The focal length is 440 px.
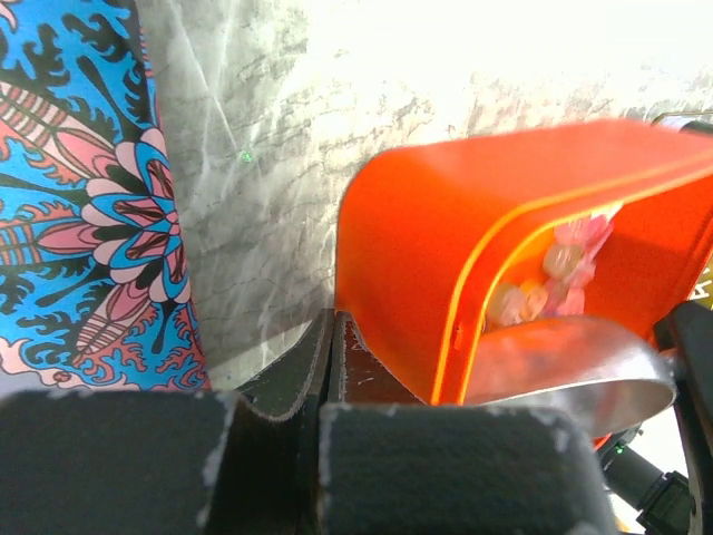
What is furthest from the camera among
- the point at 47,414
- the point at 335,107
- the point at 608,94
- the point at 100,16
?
the point at 608,94

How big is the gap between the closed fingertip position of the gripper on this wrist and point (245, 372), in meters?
0.036

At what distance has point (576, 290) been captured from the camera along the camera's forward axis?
24.2 centimetres

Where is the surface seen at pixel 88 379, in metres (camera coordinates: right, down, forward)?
(-0.069, 0.028, 0.112)

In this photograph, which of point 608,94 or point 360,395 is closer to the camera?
point 360,395

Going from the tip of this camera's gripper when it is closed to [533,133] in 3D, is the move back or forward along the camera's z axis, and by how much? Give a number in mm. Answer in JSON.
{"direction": "forward", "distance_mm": 26}

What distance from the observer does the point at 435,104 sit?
14.4 cm

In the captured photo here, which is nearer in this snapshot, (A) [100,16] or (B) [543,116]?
(A) [100,16]

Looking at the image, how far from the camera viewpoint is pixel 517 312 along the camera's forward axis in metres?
0.216

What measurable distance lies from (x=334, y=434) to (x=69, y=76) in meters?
0.086

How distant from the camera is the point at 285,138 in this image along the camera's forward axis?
119mm

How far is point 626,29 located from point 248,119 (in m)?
0.178

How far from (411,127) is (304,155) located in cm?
4.0

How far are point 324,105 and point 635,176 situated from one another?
0.096m

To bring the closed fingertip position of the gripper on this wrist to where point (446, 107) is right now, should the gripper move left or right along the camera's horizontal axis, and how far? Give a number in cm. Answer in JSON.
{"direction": "right", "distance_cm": 3.7}

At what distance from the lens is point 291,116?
11.7 centimetres

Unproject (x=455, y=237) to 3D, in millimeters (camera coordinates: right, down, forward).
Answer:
(25, -8, 109)

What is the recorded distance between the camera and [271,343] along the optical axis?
150 millimetres

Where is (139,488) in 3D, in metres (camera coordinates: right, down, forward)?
(-0.015, 0.015, 0.030)

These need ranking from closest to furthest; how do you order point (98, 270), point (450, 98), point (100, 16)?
point (100, 16) < point (98, 270) < point (450, 98)

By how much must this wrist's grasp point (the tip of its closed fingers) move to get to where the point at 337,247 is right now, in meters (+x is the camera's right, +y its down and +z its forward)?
(0.000, -0.025, -0.002)

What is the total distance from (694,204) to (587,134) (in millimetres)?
70

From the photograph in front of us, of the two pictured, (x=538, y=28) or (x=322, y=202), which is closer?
(x=322, y=202)

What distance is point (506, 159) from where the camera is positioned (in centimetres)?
14.0

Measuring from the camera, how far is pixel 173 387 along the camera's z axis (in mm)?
124

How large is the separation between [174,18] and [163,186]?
35 mm

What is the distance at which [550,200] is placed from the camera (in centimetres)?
11.2
